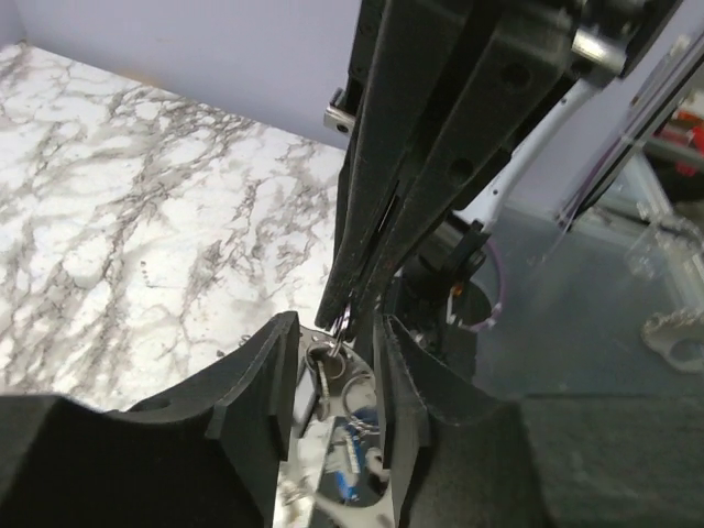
Query: I need to know: is pixel (306, 446) over 69 centimetres from the camera? Answer in JSON.
Result: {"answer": false}
Query: Camera distance of pixel (519, 63), in centimetres? Answer in JSON.
Result: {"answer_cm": 11.3}
Query: In terms of distance to the camera, which is greater: pixel (263, 407) or pixel (90, 208)? Answer in JSON.
Result: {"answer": "pixel (90, 208)"}
Query: Give the 3D distance separating pixel (263, 407) and pixel (90, 208). Report lengths in centimetres. Answer in JSON.
Result: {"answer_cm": 56.9}
Query: What's the length of the vector from pixel (21, 175) to pixel (306, 446), in centimetres? Answer in JSON.
Result: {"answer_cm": 51.1}
Query: So how far away from us is pixel (340, 468) in this picture, in centimetres? Answer in JSON.
Result: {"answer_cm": 42.7}
Query: Pixel (29, 128) — depth, in centimetres? Answer in JSON.
Result: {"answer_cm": 62.2}
Query: What is the distance between the camera and pixel (21, 175), in centimetres? Answer in JSON.
Result: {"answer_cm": 56.2}
